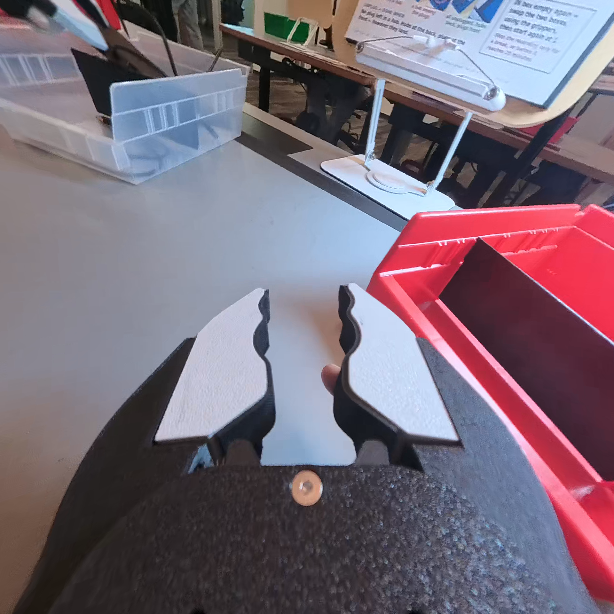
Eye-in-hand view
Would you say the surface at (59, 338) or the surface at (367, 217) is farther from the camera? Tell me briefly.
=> The surface at (367, 217) is deeper.
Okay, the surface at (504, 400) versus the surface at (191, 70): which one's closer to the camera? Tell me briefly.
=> The surface at (504, 400) is closer to the camera.
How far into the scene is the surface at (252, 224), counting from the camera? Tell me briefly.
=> 318 mm, roughly.
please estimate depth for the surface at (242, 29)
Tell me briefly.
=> Estimated at 1764 mm.
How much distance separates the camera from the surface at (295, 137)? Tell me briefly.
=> About 554 mm from the camera.
